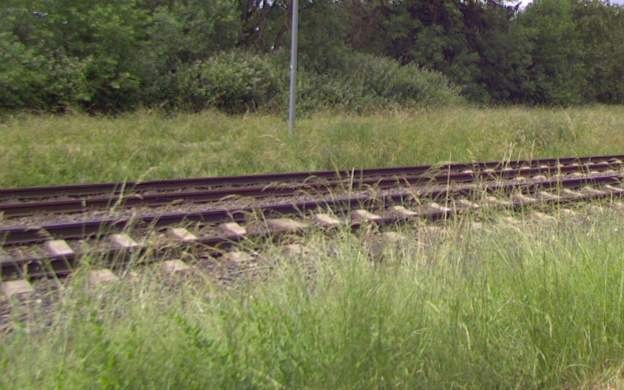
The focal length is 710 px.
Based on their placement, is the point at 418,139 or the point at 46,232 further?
the point at 418,139

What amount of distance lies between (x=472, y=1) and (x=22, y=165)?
29348 millimetres

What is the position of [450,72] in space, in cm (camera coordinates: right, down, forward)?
(784, -666, 3933)

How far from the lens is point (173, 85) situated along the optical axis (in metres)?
24.7

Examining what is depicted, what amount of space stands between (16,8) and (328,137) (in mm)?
10496

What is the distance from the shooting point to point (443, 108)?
29.1 meters

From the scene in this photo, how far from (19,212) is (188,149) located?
8.00m

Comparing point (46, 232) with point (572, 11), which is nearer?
point (46, 232)

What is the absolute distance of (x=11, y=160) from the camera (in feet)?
46.9

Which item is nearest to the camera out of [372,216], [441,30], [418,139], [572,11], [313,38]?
[372,216]

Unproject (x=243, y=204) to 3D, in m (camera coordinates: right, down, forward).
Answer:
(-0.93, 0.11, 10.38)

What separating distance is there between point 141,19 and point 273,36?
866 cm

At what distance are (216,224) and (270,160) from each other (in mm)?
8554

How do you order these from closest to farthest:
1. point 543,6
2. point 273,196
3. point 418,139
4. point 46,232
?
point 46,232
point 273,196
point 418,139
point 543,6

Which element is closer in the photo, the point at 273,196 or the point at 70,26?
the point at 273,196

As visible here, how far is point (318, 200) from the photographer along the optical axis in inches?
384

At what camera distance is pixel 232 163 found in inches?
656

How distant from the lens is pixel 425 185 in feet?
41.5

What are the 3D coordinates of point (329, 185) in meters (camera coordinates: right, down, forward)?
(0.31, -0.15, 11.98)

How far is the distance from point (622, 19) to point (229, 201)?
6010 cm

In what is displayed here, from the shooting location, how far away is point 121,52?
76.7ft

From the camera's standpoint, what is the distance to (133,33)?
2272 centimetres

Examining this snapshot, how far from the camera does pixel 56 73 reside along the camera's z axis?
71.9 feet
